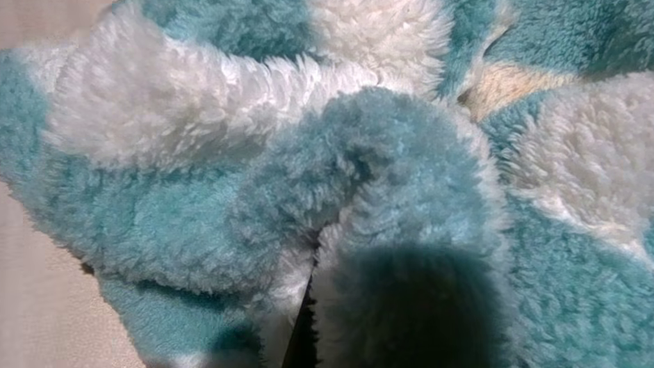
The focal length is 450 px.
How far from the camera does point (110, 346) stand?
12.2cm

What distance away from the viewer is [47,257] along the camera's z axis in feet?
0.418

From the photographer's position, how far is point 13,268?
125 millimetres

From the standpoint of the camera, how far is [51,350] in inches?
4.67

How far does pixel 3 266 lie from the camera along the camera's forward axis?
12.5 centimetres

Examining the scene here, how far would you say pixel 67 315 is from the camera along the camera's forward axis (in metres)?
0.123
